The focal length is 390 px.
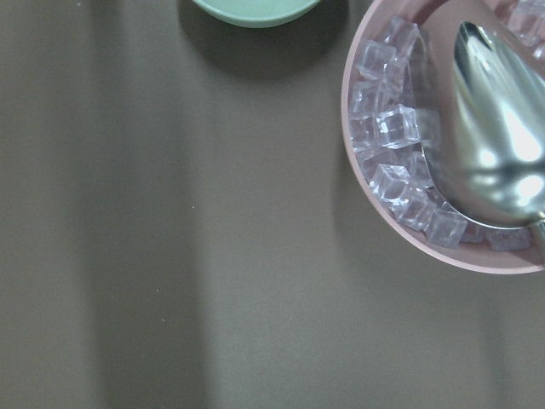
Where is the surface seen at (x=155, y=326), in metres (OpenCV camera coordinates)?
(-0.097, 0.103, 0.326)

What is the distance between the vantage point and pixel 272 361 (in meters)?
0.330

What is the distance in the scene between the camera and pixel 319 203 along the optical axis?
0.323 m

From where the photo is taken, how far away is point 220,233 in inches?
12.69

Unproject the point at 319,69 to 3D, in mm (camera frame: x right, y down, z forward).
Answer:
(38, -107, 316)

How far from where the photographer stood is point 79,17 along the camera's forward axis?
30.9 cm

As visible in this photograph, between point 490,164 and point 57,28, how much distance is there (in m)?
0.328

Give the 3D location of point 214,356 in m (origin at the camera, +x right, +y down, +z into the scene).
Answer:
(-0.049, 0.128, 0.328)

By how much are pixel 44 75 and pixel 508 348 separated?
0.445 metres

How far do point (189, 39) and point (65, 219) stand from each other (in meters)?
0.176

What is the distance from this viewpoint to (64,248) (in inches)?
12.58

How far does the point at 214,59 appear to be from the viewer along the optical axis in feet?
1.029

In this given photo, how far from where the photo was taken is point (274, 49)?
0.314 meters

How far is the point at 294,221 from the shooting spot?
323mm

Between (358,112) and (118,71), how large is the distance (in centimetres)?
19.2

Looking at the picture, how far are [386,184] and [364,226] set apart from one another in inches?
3.18

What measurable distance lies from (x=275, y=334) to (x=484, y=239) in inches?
6.93

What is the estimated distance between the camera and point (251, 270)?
0.325 metres
